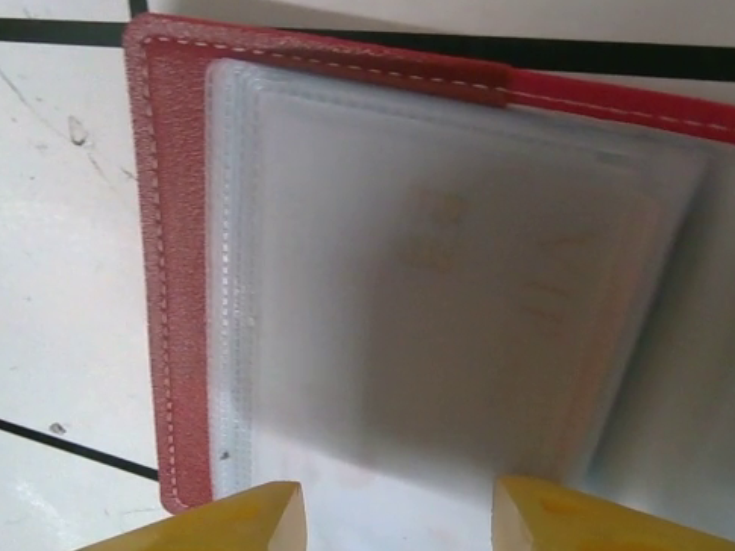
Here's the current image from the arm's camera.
When you look at this photo, can you tell me which of the two, the pale greyish credit card at pixel [506, 270] or the spot at [190, 245], is positioned farther away from the camera that took it? -> The spot at [190, 245], I'd say.
From where the camera is, is the spot at [693, 536] the more distant one compared to the spot at [472, 386]? Reply YES or NO. -> NO
camera to the spot at [467, 215] distance pls -> About 80 millimetres.
what's the real distance the pale greyish credit card at pixel [506, 270] to the spot at [467, 215] -> My estimate is 9 millimetres.
How far into the scene is the spot at [346, 164], counting from the camera? -> 84 millimetres from the camera.
From this vantage point, how far off is the spot at [637, 226]? -> About 73 millimetres.
